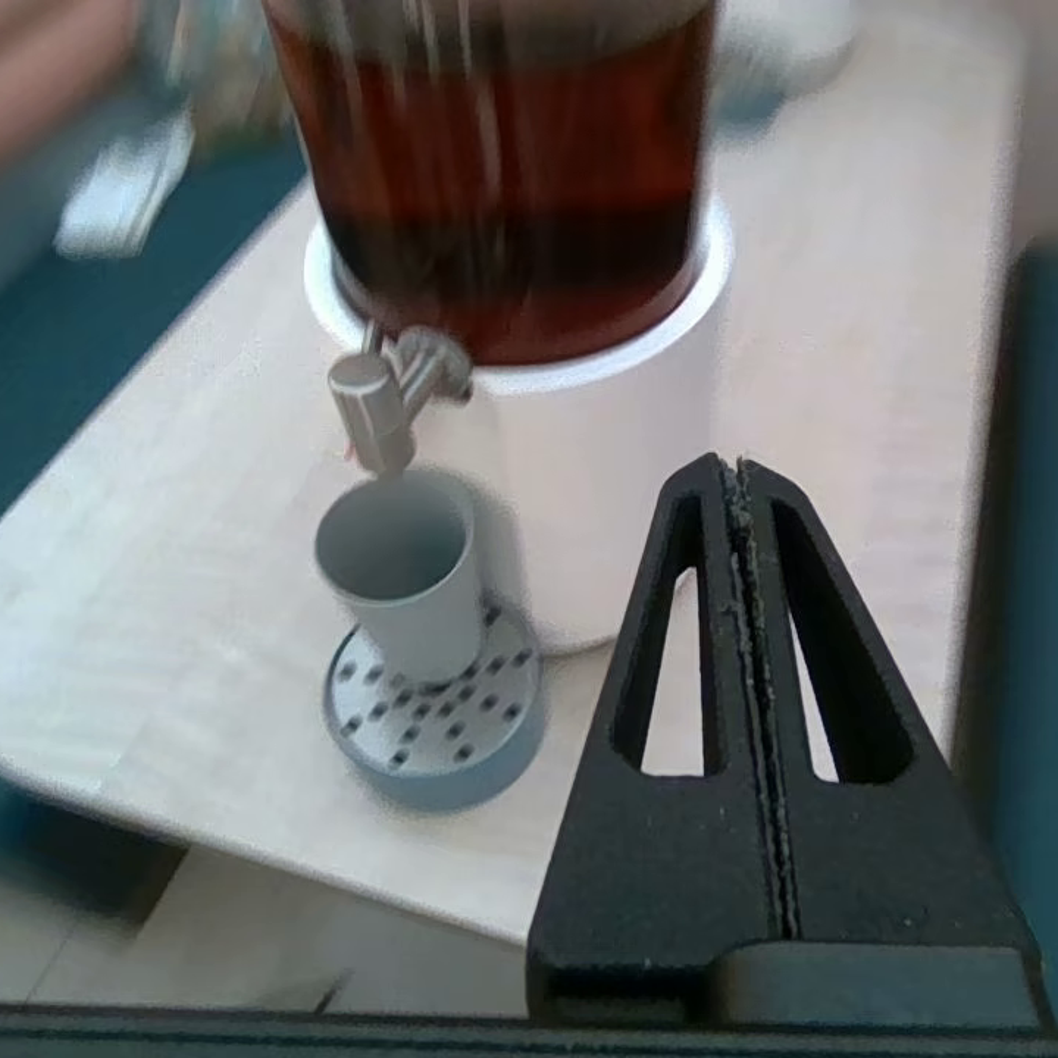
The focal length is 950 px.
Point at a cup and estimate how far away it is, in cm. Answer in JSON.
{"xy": [398, 563], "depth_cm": 48.6}
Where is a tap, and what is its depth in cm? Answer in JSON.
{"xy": [385, 384], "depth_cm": 37.5}
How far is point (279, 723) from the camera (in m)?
0.562
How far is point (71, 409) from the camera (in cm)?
114.9
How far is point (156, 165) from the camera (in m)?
1.465
